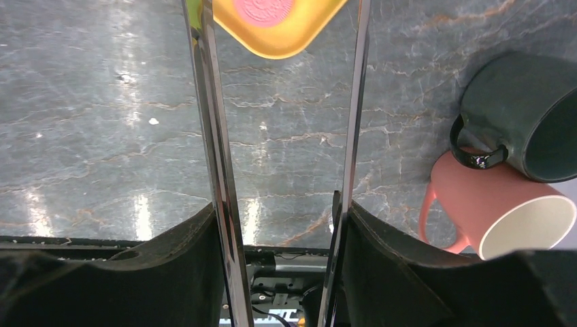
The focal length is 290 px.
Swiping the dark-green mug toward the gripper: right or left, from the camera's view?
left
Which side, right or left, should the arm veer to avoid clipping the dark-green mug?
left
